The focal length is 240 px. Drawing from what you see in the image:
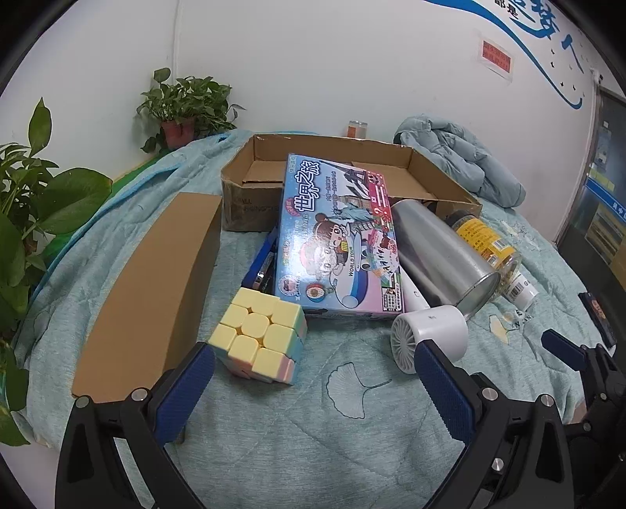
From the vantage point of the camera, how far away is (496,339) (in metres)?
0.21

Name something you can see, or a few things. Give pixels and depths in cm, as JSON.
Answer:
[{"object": "quilt", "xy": [313, 431], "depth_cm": 14.2}]

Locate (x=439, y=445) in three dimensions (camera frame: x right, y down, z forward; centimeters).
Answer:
(9.7, 13.3, 12.9)

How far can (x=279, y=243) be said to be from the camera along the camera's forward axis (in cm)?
20.2

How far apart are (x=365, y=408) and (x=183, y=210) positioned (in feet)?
0.85

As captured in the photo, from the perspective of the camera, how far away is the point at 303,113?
3.069ft

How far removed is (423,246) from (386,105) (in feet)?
3.49

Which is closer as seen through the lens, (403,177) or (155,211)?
(155,211)

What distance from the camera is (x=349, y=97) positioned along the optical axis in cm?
89.4

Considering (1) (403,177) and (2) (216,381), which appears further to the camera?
(1) (403,177)

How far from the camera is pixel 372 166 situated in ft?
1.98

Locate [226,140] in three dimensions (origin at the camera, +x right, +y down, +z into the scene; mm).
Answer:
(-296, -450, 702)

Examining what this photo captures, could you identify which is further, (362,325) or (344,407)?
(362,325)

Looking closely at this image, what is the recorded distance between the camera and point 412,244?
0.789ft

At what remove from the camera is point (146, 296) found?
14.9 centimetres

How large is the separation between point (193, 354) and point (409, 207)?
0.27 meters

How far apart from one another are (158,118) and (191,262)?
3.067ft

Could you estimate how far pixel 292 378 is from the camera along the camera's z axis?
0.16 m
